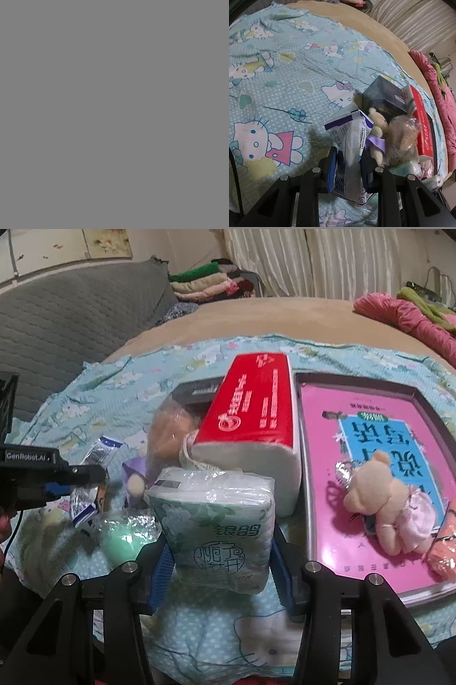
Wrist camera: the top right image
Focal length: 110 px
Operator: What distance is the bagged brown plush seen at (403, 138) from the camera at? Roughly is fine.
Robot: 14 cm
Operator: What's the distance to the dark box seen at (385, 97) from the camera position? Roughly is fine.
Robot: 18 cm
Operator: Say the depth of the purple bow seen at (378, 143). Roughly is fine.
Robot: 15 cm
Operator: depth of the point at (326, 209)
Roughly is fine.
Robot: 11 cm
